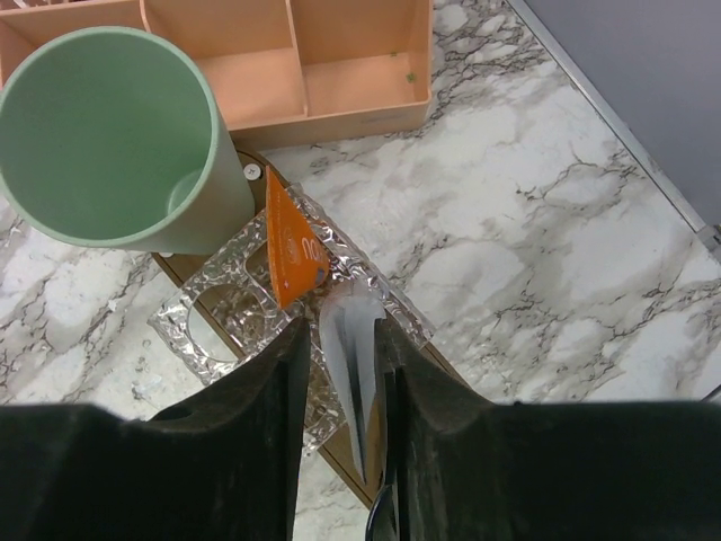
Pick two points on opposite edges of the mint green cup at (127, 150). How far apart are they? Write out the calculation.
Actual size: about 8.7 cm
Opposite edges: (127, 27), (127, 249)
Apparent size = 249 - 27 = 222 px
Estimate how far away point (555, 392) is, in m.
0.316
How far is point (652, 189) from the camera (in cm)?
33.1
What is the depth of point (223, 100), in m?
0.302
